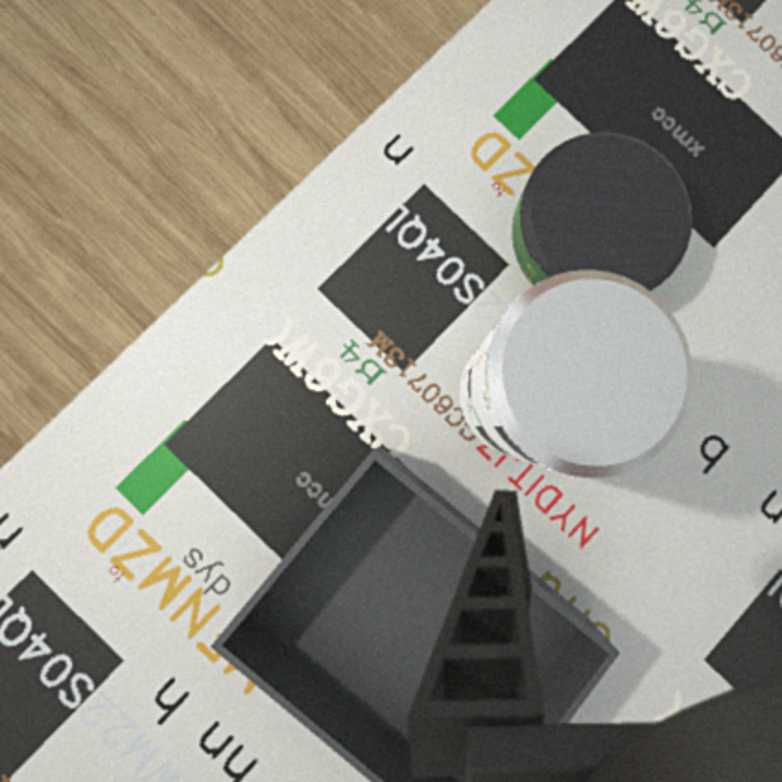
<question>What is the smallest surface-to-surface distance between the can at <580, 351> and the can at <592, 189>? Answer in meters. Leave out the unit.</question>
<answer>0.018</answer>
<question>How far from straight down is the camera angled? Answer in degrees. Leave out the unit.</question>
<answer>4</answer>
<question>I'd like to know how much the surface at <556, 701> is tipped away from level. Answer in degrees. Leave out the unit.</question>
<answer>90</answer>
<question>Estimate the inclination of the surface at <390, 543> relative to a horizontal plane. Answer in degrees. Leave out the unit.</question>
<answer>0</answer>
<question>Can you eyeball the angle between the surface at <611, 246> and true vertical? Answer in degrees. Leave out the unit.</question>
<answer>90</answer>
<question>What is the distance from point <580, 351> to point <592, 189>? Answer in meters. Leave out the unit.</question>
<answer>0.130</answer>
